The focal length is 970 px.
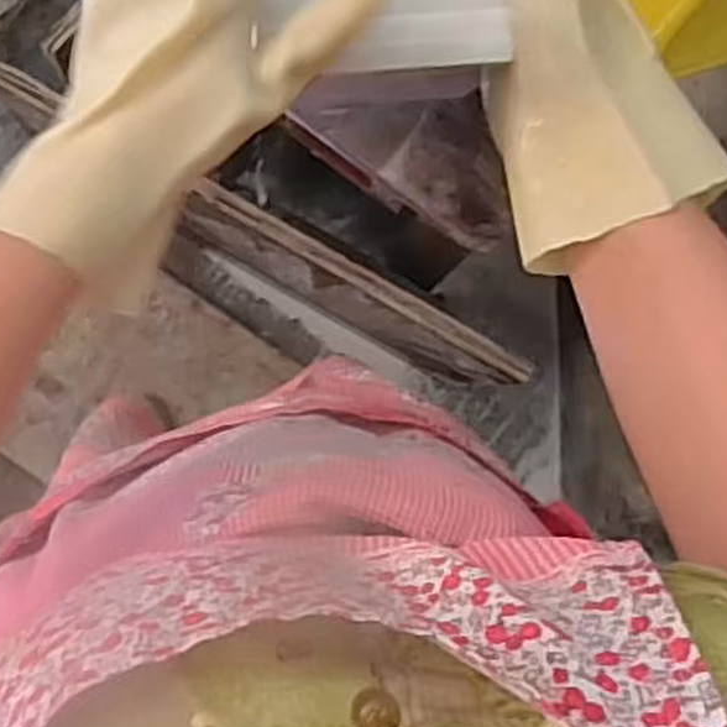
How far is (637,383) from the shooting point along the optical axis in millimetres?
376

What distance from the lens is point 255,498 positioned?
1.181ft

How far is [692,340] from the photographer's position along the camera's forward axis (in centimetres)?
35.6

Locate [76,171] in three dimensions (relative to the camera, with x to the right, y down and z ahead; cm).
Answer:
(-10.4, -6.9, 33.9)

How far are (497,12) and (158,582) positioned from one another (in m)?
0.27

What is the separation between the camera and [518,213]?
40.6cm

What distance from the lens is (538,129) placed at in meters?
0.39

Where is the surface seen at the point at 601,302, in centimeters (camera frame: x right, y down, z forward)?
(8.9, -2.4, 39.2)

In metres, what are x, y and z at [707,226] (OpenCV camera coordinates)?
(0.121, -0.049, 0.372)

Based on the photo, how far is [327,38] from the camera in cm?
35.3

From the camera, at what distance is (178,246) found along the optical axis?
1232 millimetres

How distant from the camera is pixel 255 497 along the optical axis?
0.36 metres

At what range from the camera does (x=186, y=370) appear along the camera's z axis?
122.9cm
